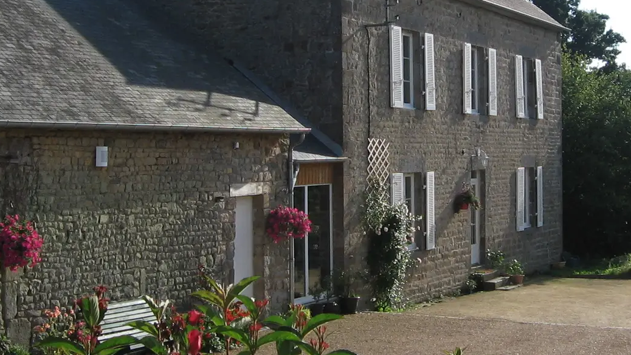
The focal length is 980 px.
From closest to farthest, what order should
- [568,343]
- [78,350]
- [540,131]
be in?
[78,350], [568,343], [540,131]

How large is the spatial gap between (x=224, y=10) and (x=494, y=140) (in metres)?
6.51

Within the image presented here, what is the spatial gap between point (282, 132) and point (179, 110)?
6.03ft

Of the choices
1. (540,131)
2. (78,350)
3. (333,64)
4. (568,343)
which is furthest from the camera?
(540,131)

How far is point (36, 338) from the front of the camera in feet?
34.2

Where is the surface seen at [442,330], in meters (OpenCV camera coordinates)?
(1.66, 2.00, 12.81)

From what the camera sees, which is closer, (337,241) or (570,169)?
(337,241)

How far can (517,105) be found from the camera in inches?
797

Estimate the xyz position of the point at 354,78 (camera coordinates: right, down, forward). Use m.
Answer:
(0.59, -1.53, 15.05)

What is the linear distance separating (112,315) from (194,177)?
6.94 ft

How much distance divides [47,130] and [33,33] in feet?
6.80

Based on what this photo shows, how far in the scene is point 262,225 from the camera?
13560 millimetres

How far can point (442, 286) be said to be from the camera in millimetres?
17585

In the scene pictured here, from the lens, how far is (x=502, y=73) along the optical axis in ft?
64.5

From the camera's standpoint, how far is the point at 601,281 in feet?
66.9

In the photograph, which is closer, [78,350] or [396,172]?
[78,350]

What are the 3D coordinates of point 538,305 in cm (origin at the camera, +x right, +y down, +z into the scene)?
(373, 215, 1635)

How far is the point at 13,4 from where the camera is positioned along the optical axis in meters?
12.4

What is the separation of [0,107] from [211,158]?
10.6ft

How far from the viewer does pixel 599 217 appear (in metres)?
23.8

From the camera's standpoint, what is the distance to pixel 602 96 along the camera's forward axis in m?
24.4

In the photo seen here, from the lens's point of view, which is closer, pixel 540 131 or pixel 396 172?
pixel 396 172

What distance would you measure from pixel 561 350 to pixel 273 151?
4.73 meters
